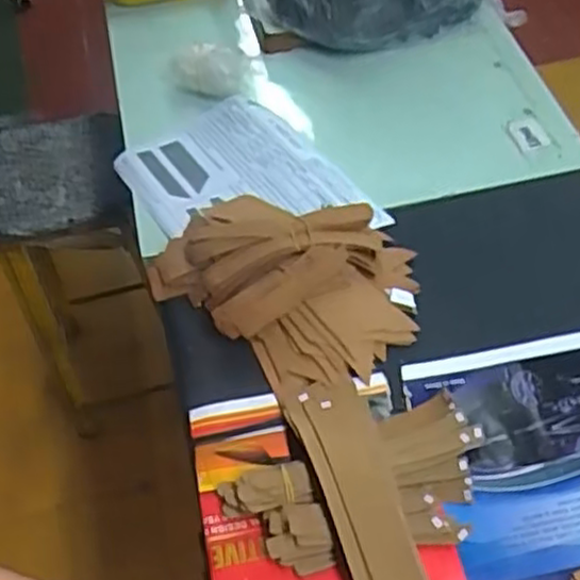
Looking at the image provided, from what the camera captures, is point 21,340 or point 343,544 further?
point 21,340

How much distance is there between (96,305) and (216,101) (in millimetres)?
822

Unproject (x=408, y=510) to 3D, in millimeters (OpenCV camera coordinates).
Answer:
(97, 181, 611)

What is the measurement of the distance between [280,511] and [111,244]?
711 mm

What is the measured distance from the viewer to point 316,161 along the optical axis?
0.906 m

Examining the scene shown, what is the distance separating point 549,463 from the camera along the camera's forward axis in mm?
652

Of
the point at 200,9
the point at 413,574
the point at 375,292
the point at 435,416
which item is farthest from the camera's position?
the point at 200,9

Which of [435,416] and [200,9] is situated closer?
[435,416]

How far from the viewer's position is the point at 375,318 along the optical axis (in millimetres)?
749

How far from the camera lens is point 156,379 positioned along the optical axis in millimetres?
1487

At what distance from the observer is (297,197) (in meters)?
0.901

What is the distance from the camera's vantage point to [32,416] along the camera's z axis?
163.3 cm

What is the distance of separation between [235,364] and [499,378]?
0.250 metres

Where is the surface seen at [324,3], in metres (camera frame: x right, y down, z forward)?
(0.043, -0.354, 1.016)

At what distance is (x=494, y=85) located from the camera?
3.430ft

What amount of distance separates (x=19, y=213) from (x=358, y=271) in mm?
656

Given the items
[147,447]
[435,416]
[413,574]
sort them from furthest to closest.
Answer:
[147,447] → [435,416] → [413,574]

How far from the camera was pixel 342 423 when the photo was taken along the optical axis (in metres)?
0.676

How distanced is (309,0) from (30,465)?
3.574 feet

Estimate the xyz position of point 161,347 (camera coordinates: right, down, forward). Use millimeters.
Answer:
(-256, 119, 1531)

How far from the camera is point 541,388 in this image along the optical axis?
0.701m

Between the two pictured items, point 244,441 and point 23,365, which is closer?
point 244,441
